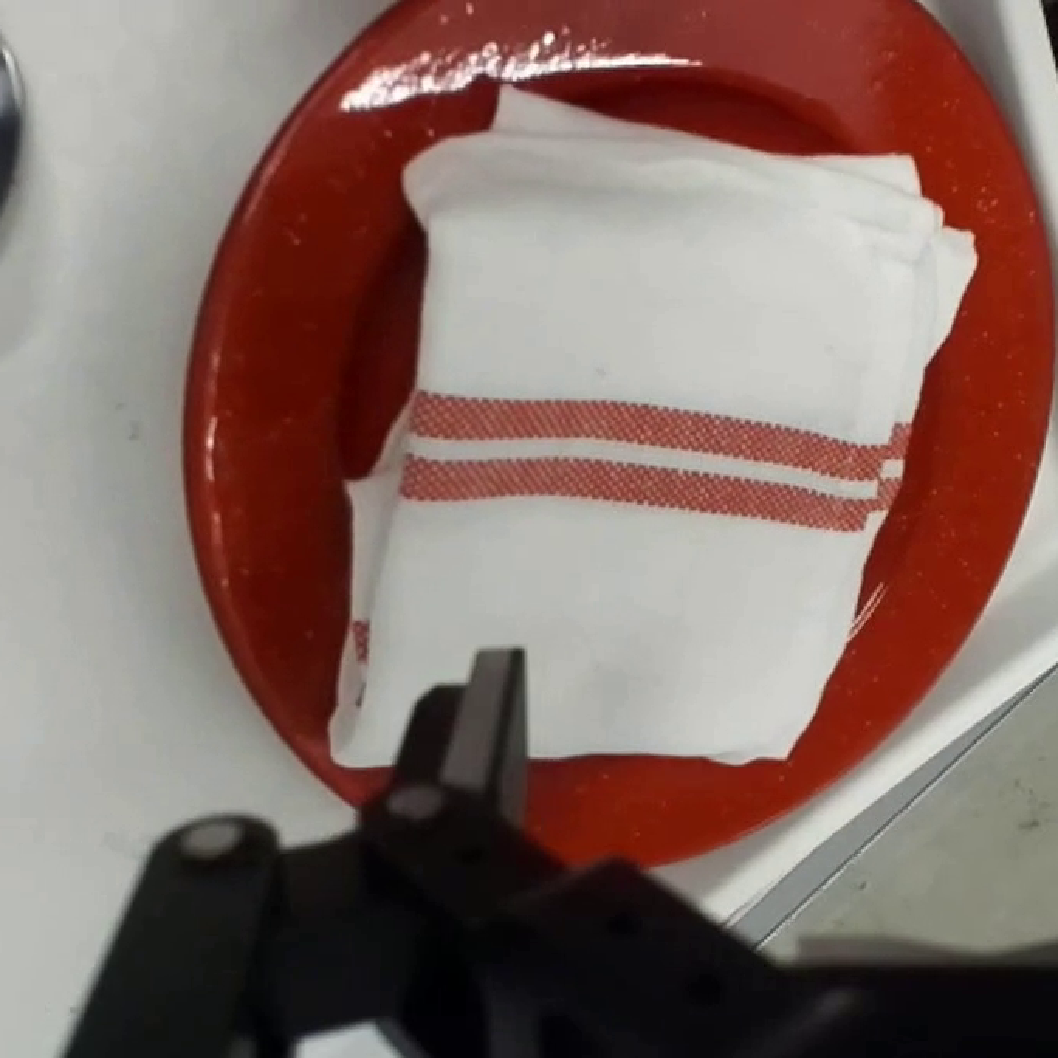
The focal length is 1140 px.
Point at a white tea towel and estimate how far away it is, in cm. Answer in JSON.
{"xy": [694, 288], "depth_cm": 26.5}
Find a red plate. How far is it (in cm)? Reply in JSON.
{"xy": [832, 75], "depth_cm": 29.6}
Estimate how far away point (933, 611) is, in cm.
36.1
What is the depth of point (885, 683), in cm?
36.2
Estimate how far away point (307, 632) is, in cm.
28.2
